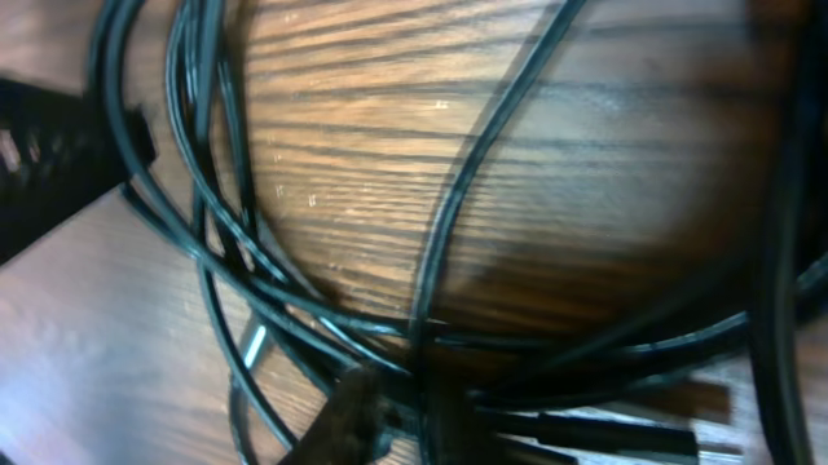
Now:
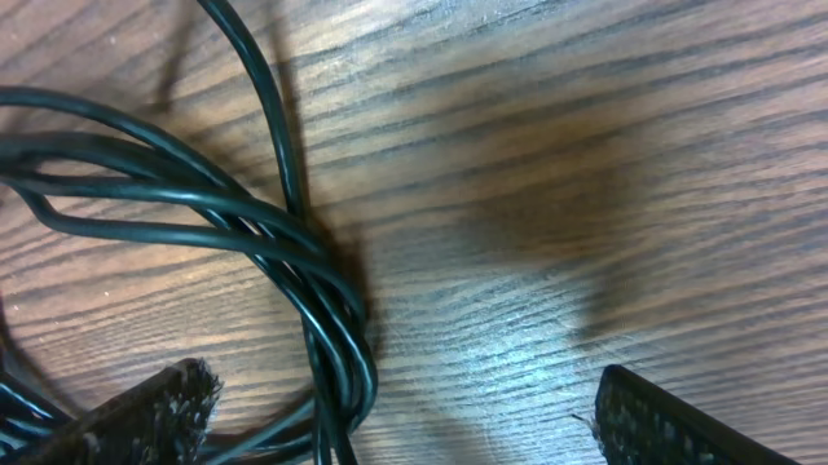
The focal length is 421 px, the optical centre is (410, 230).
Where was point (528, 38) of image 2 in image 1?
out of view
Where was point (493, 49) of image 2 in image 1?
out of view
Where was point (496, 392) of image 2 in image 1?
out of view
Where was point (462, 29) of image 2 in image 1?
out of view
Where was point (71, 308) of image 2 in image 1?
[550, 129]
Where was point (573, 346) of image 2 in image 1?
out of view
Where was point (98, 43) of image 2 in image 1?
out of view
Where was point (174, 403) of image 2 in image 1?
on the gripper
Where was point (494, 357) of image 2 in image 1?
out of view
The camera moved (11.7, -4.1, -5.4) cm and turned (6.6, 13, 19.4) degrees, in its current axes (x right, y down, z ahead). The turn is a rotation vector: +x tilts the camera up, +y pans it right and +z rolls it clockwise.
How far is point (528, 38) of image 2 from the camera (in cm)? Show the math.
Same point in image 1: out of view, so can't triangulate
Depth ≈ 8.9 cm
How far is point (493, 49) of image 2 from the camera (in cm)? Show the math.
Same point in image 1: out of view, so can't triangulate
Depth ≈ 9.1 cm
